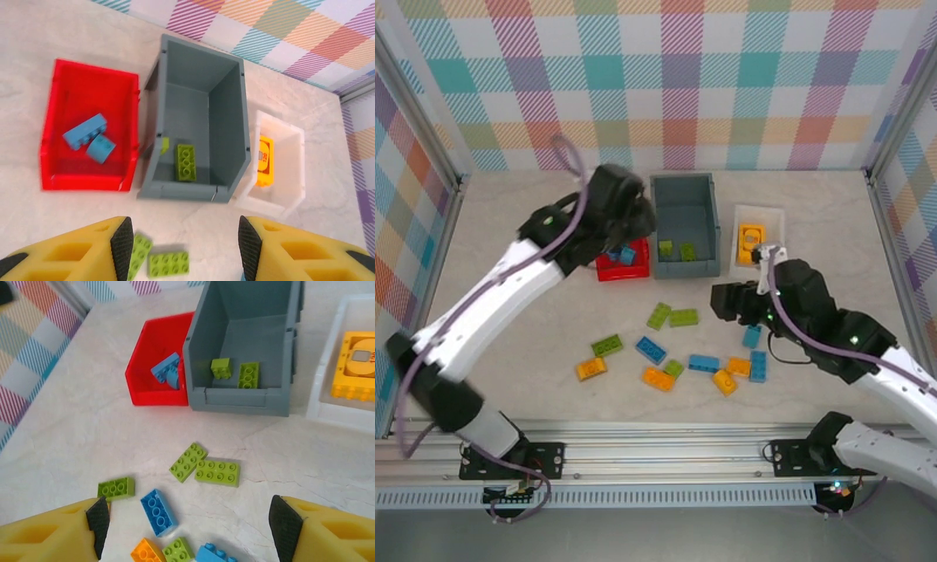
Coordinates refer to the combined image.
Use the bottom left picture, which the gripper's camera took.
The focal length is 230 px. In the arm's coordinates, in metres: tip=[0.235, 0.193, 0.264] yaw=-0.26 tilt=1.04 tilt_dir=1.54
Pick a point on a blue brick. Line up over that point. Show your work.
Blue brick: at (159, 511)
Where the gripper would land: (258, 541)
Error right in the image: about -0.141 m
Error up in the image: about 0.045 m
Image right, in the arm's axes = (cos(yaw), sin(yaw)) = (cos(-0.26), sin(-0.26)) = (0.966, -0.257)
Image up, in the arm's axes = (-sin(yaw), cos(yaw)) = (0.257, 0.966)
Move = error right * image right + error up * image up = -0.141 * (0.966, -0.257) + 0.045 * (0.257, 0.966) = (-0.125, 0.080) m
Goal = tip + move = (0.235, 0.193) + (-0.125, 0.080) = (0.110, 0.273) m
Distance to move = sqrt((-0.125)^2 + 0.080^2) = 0.148 m
Lined up before the move (within 0.02 m)? 0.148 >= 0.02, so no
